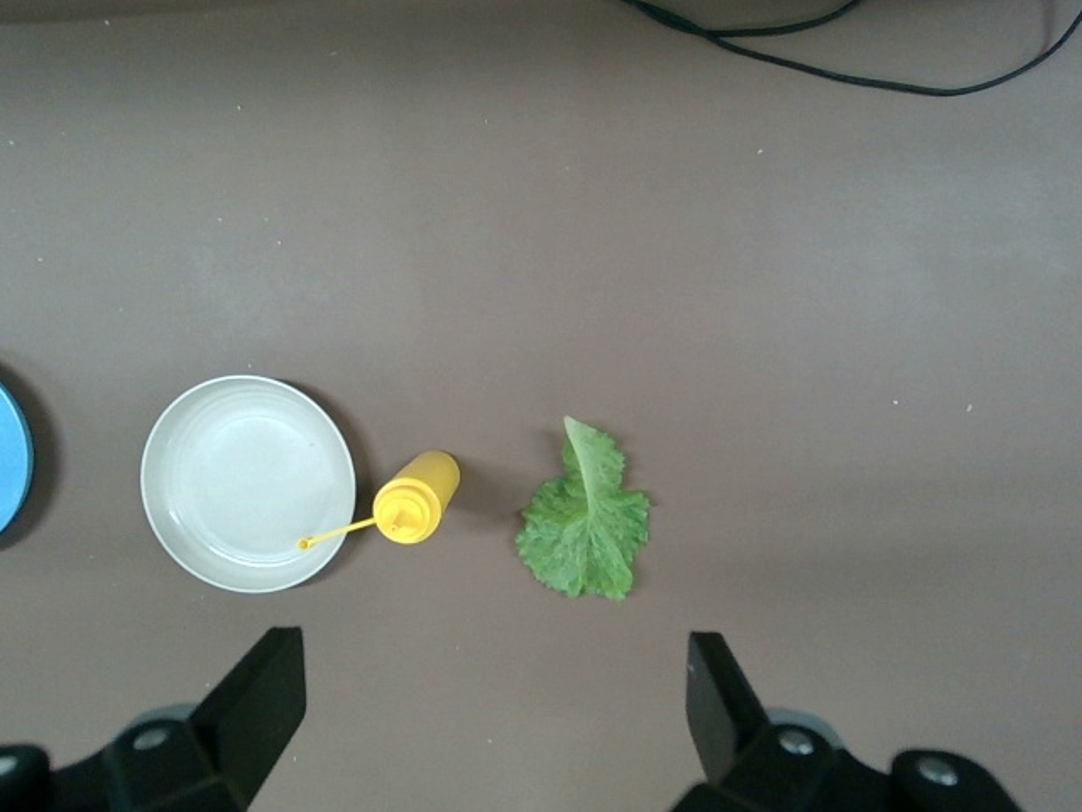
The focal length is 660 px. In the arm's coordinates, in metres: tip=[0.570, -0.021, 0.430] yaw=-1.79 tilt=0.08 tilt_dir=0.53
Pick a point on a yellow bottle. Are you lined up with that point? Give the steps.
Yellow bottle: pixel (411, 503)
Where the gripper would land: (555, 447)
Error right in the picture ≈ -0.094 m
Error up in the picture ≈ -0.020 m
Picture right, in the arm's axes = (cos(yaw), sin(yaw)) = (cos(-1.79), sin(-1.79)) = (-0.217, -0.976)
Picture up, in the arm's axes = (-sin(yaw), cos(yaw)) = (0.976, -0.217)
Move = error right · picture right + error up · picture up = -0.094 · (-0.217, -0.976) + (-0.020) · (0.976, -0.217) = (0.001, 0.096) m
Goal = tip + move = (0.570, -0.021) + (0.001, 0.096) = (0.571, 0.075) m
Length of the move = √(0.001² + 0.096²) = 0.096 m
Lined up (within 0.02 m)? 0.096 ≥ 0.02, so no
